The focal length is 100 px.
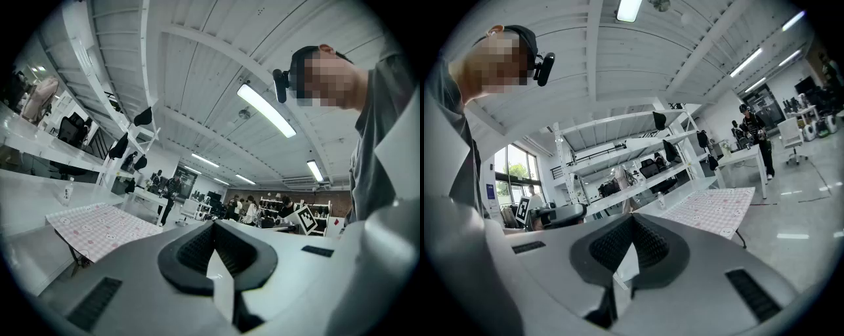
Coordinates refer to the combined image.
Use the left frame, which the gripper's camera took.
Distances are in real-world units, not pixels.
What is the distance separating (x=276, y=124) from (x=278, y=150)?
1.237 m

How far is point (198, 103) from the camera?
6.232 feet

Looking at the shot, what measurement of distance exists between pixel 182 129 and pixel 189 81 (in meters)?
1.675

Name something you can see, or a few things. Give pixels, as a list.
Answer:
- tablecloth (98, 226)

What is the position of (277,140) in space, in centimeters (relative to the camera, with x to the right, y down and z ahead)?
(155.3, -65.6, 201.7)

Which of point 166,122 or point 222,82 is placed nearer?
point 222,82

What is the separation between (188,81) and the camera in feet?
4.673

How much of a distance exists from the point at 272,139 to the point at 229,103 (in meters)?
1.271

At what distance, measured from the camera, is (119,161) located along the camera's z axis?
1.381m

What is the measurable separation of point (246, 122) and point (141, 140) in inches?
188.15

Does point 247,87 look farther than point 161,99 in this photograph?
No

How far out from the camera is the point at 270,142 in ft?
7.143

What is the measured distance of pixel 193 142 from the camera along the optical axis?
3.574 m

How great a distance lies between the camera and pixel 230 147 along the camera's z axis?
2788 mm

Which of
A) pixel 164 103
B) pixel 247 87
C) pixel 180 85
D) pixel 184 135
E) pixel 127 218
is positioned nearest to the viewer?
pixel 127 218

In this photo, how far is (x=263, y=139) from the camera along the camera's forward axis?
7.158 ft

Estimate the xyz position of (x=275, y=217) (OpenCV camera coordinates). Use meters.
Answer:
(2.470, 1.847, 3.185)

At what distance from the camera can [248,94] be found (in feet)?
3.532
